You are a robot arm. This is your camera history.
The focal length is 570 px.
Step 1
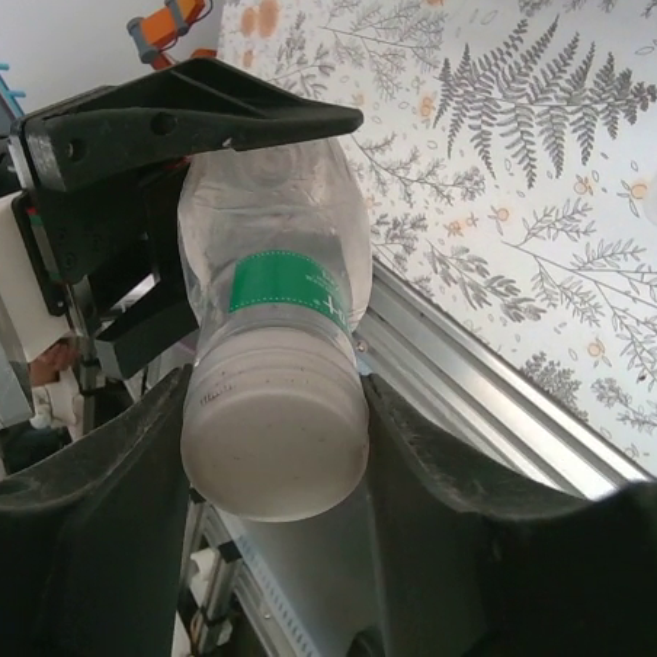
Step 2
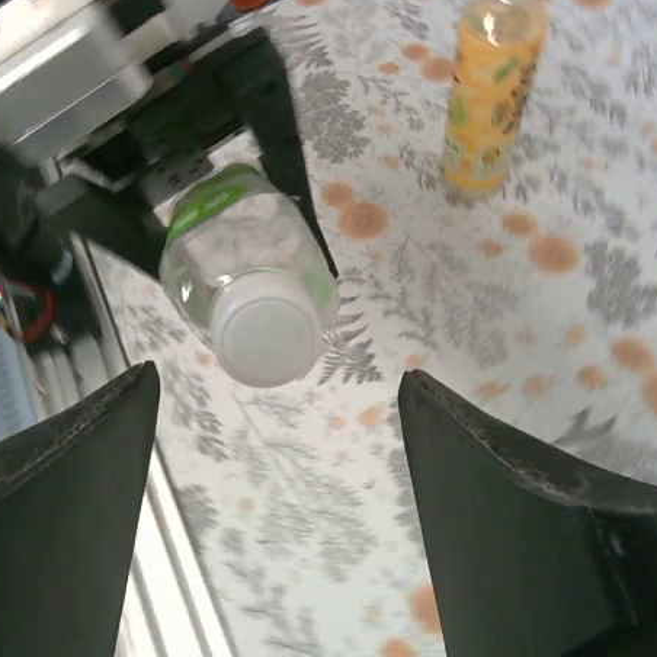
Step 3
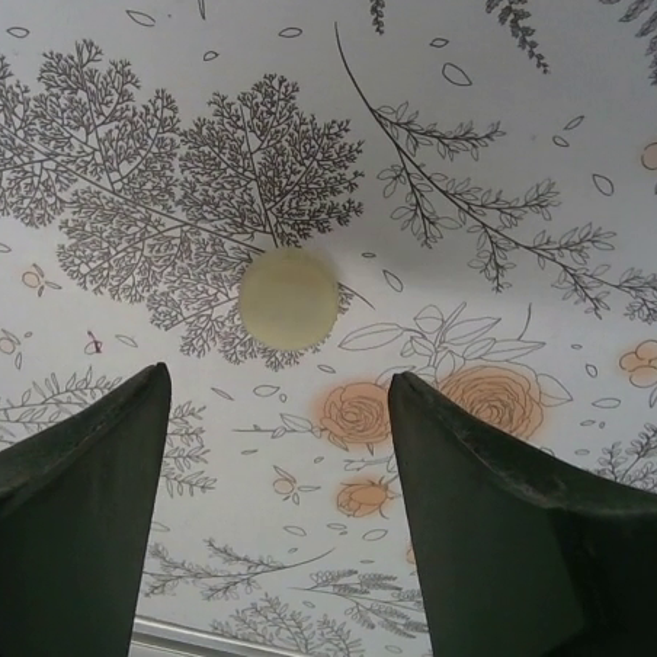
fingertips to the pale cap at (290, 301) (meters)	0.03
